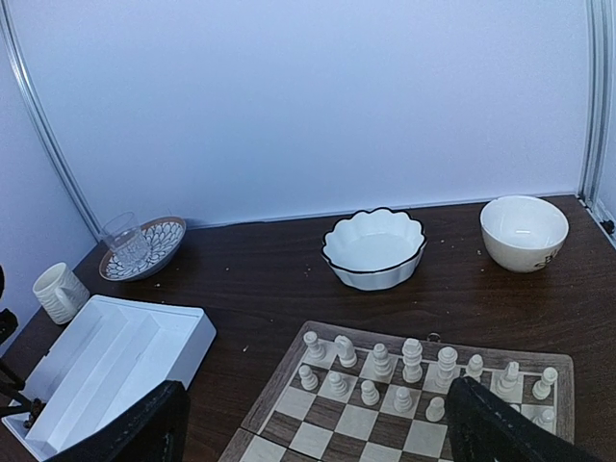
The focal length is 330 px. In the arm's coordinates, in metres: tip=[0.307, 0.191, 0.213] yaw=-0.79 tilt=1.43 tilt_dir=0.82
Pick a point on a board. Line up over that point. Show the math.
Board: at (294, 423)
Going straight down, the gripper lands: below the picture
Offset right in the picture ≈ -0.068 m
Offset up in the picture ≈ 0.075 m
Picture right, in the arm's axes = (cos(yaw), sin(yaw)) = (cos(-0.79), sin(-0.79)) = (0.704, -0.710)
Picture up, in the arm's axes = (-sin(yaw), cos(yaw)) = (0.710, 0.704)
Move = offset right × picture right + offset up × picture up = -0.068 × (0.704, -0.710) + 0.075 × (0.710, 0.704) = (0.005, 0.101) m
Goal = tip + move = (0.307, 0.191) + (0.005, 0.101) = (0.312, 0.292) m
Length of the move = √(0.005² + 0.101²) = 0.101 m
Lined up to begin with (within 0.02 m)? 0.101 ≥ 0.02, so no
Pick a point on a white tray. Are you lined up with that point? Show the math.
White tray: at (150, 346)
Going straight down, the gripper lands: below the picture
Offset right in the picture ≈ -0.292 m
Offset up in the picture ≈ 0.204 m
Picture right, in the arm's axes = (cos(yaw), sin(yaw)) = (cos(-0.79), sin(-0.79)) = (0.704, -0.710)
Picture up, in the arm's axes = (-sin(yaw), cos(yaw)) = (0.710, 0.704)
Move = offset right × picture right + offset up × picture up = -0.292 × (0.704, -0.710) + 0.204 × (0.710, 0.704) = (-0.061, 0.351) m
Goal = tip + move = (0.307, 0.191) + (-0.061, 0.351) = (0.246, 0.542) m
Length of the move = √((-0.061)² + 0.351²) = 0.356 m
Lined up (within 0.02 m)? 0.356 ≥ 0.02, so no
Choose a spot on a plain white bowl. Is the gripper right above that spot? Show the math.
Plain white bowl: at (525, 230)
Going straight down, the gripper lands: below the picture
Offset right in the picture ≈ 0.247 m
Offset up in the picture ≈ 0.273 m
Picture right, in the arm's axes = (cos(yaw), sin(yaw)) = (cos(-0.79), sin(-0.79)) = (0.704, -0.710)
Picture up, in the arm's axes = (-sin(yaw), cos(yaw)) = (0.710, 0.704)
Move = offset right × picture right + offset up × picture up = 0.247 × (0.704, -0.710) + 0.273 × (0.710, 0.704) = (0.368, 0.017) m
Goal = tip + move = (0.307, 0.191) + (0.368, 0.017) = (0.675, 0.208) m
Length of the move = √(0.368² + 0.017²) = 0.368 m
Lined up (within 0.02 m)? 0.368 ≥ 0.02, so no
